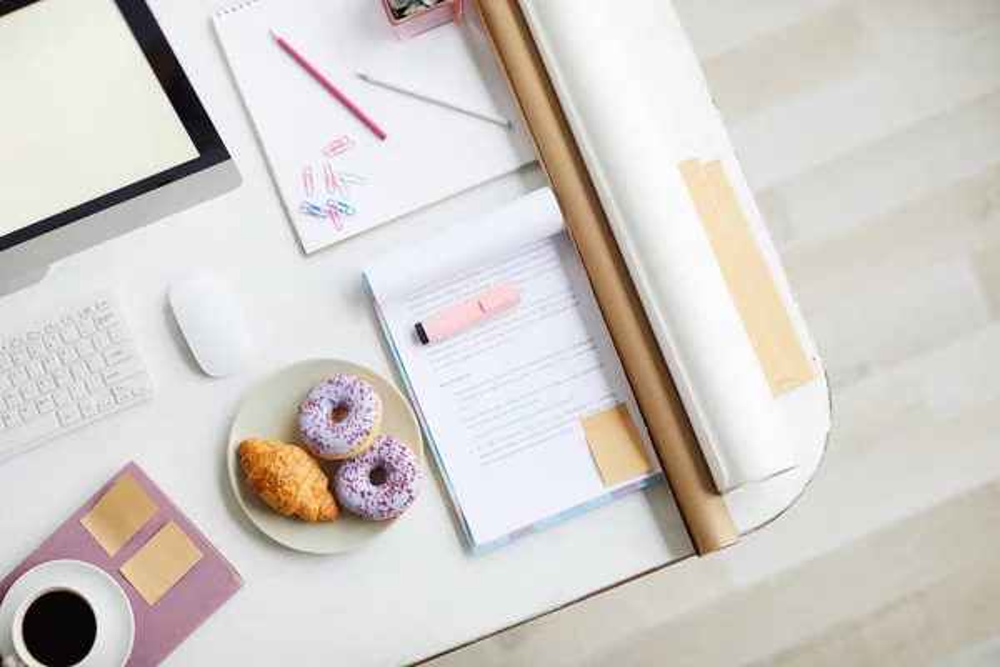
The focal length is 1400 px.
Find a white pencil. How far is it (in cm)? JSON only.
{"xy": [434, 99], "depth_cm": 153.6}
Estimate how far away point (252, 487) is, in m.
1.468
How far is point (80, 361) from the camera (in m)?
1.512
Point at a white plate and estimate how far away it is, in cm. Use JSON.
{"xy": [284, 427], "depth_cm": 149.8}
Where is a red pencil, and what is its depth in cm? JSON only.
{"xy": [329, 85], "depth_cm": 153.7}
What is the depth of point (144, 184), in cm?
132.2
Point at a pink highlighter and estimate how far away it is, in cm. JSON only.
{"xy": [467, 314], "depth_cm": 149.3}
